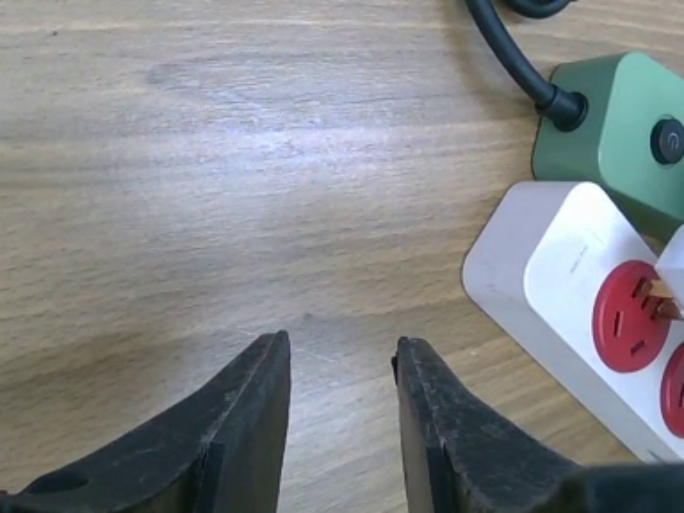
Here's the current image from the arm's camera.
Operator: Camera distance of point (x=342, y=88)?
Robot: Approx. 7.9 in
Operator: From point (x=61, y=348), how far is the strip @ (x=553, y=253)?
Robot: Approx. 5.4 in
Operator: For this image, determine the depth of the strip @ (x=553, y=253).
Robot: Approx. 8.0 in
